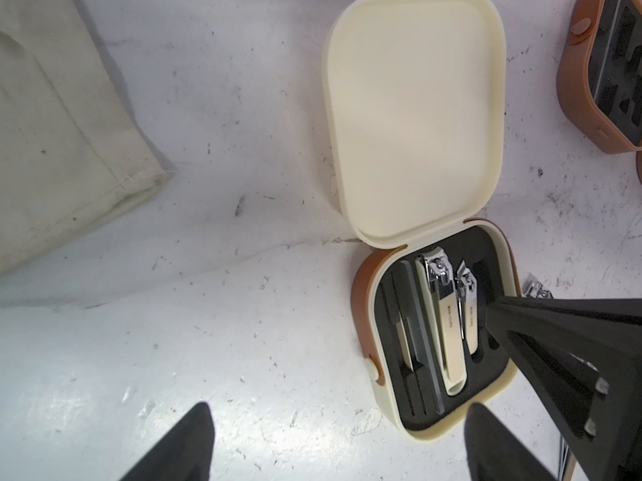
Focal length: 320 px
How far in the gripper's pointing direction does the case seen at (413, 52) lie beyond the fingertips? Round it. Approximately 5 inches
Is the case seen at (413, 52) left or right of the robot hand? Right
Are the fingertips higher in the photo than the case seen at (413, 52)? No
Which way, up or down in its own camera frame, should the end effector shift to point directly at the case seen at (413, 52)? Up
